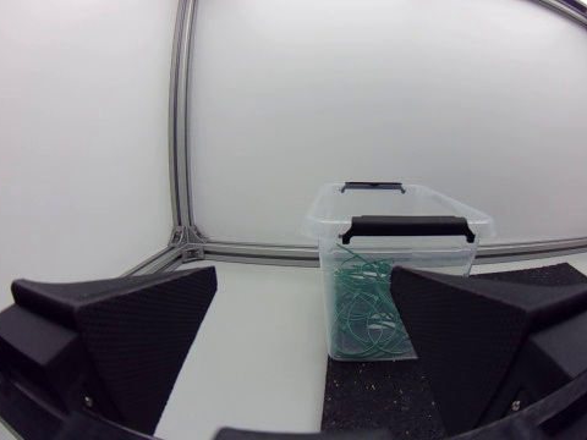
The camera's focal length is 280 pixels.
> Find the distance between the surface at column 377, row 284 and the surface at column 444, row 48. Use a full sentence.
distance from the surface at column 377, row 284 to the surface at column 444, row 48 is roughly 586 mm
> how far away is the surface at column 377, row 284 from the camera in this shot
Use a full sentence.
Measured from the camera, the surface at column 377, row 284 is 251 mm away.
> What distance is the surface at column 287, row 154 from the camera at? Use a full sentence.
The surface at column 287, row 154 appears at a camera distance of 608 mm.
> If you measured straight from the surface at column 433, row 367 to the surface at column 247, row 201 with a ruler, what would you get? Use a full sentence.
The vector from the surface at column 433, row 367 to the surface at column 247, row 201 has a length of 603 mm.
